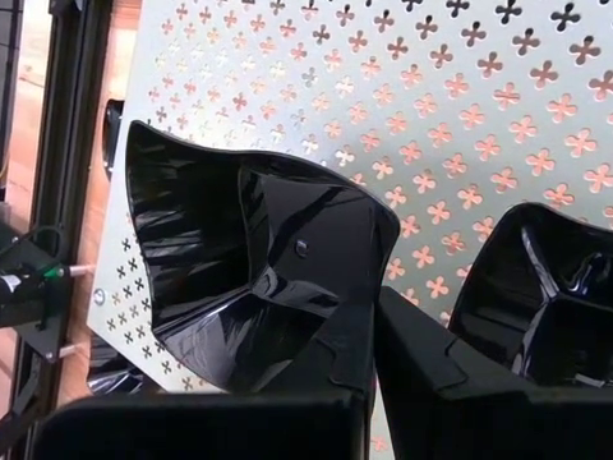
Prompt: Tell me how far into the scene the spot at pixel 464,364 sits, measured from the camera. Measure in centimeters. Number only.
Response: 6.3

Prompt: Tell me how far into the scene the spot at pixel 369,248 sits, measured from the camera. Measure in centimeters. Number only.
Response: 12.5

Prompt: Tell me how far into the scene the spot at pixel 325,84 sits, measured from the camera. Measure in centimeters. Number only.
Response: 15.8

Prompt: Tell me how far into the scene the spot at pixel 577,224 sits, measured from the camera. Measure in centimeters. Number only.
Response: 9.4

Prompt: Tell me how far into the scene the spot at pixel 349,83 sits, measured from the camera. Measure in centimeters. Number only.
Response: 15.2

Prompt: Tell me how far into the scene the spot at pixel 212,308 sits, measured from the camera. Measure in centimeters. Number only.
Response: 15.1

